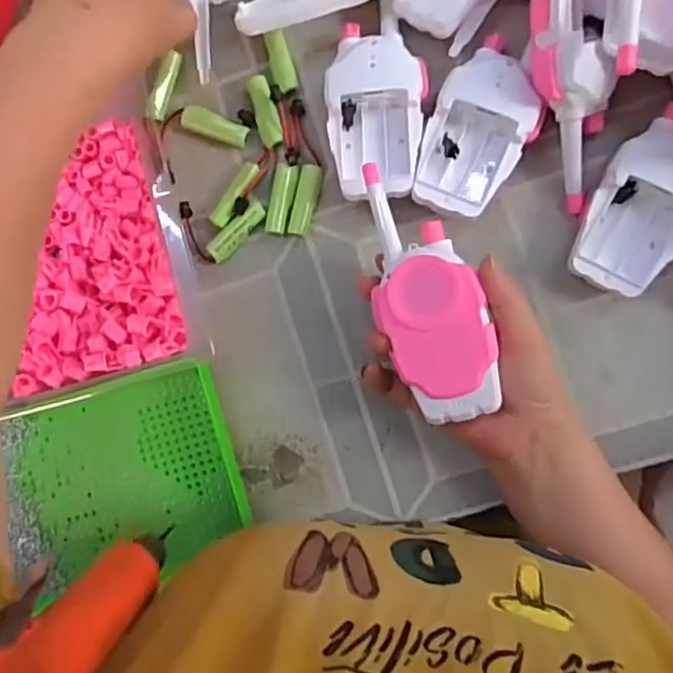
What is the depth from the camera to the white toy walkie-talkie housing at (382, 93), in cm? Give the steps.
Edges: (383, 9), (398, 197)
Real size parallel to the image plane: about 13.0 cm
Size in pixels = sqrt((398 - 383)^2 + (197 - 9)^2) = 189 px
Focal length: about 630 px
Depth = focal length * real size / size in pixels = 630 * 13.0 / 189 = 43.3 cm
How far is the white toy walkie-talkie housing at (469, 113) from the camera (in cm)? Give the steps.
Edges: (517, 60), (417, 203)
Real size parallel to the image plane: about 11.7 cm
Size in pixels = sqrt((517 - 417)^2 + (203 - 60)^2) = 174 px
Depth = focal length * real size / size in pixels = 630 * 11.7 / 174 = 42.4 cm
